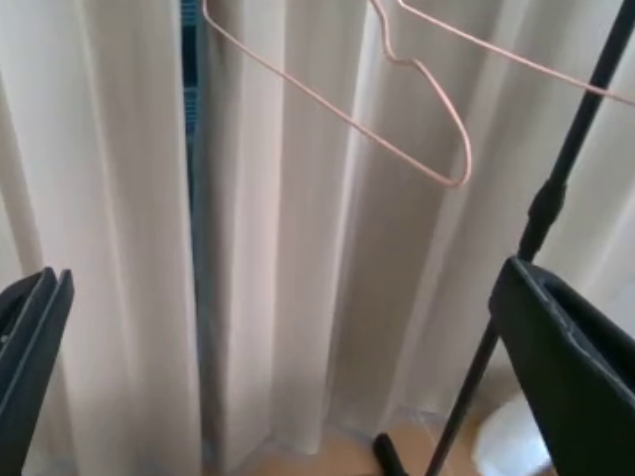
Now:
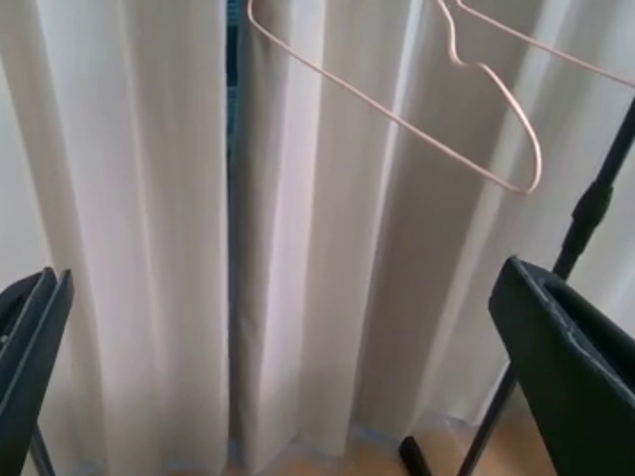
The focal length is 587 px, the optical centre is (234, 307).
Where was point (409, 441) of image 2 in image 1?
[382, 437]
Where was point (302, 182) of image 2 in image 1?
[264, 182]
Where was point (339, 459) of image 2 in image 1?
[313, 456]
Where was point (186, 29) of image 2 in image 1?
[141, 29]
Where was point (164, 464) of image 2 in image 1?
[138, 462]
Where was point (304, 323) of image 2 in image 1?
[272, 321]
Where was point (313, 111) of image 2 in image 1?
[273, 111]
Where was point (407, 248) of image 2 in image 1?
[373, 247]
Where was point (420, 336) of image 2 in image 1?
[388, 333]
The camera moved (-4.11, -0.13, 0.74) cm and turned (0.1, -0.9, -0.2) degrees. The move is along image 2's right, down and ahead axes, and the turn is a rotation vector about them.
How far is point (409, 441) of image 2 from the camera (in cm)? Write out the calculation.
Match in image 1: (382, 437)
Lens distortion: small
Corrected for the turn = (382, 437) rotated by (-0.1, 0.9, 0.2) degrees = (391, 439)
Parallax in x = 391 − 409 = -18 px
Pixels from centre = 391 − 234 = 157 px
Depth = (focal length × move right − pixels from centre × move ahead) ÷ parallax = (587 × (-4.11) − 157 × 0.74) ÷ (-18) = (-2412.57 − 116.18) ÷ (-18) = -2528.75 ÷ (-18) = 140.5 cm
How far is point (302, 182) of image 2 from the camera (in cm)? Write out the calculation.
Match in image 1: (264, 182)
Lens distortion: small
Corrected for the turn = (264, 182) rotated by (-0.1, 0.9, 0.2) degrees = (274, 183)
Parallax in x = 274 − 302 = -28 px
Pixels from centre = 274 − 234 = 40 px
Depth = (focal length × move right − pixels from centre × move ahead) ÷ parallax = (587 × (-4.11) − 40 × 0.74) ÷ (-28) = (-2412.57 − 29.6) ÷ (-28) = -2442.17 ÷ (-28) = 87.2 cm
